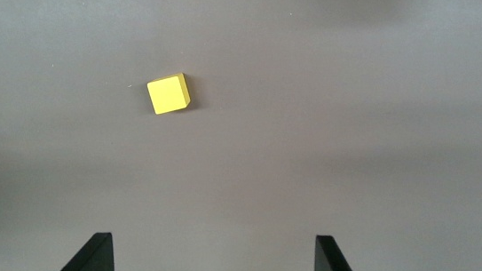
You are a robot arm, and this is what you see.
Q: how far are the fingertips from the block?
Answer:
37.6 cm
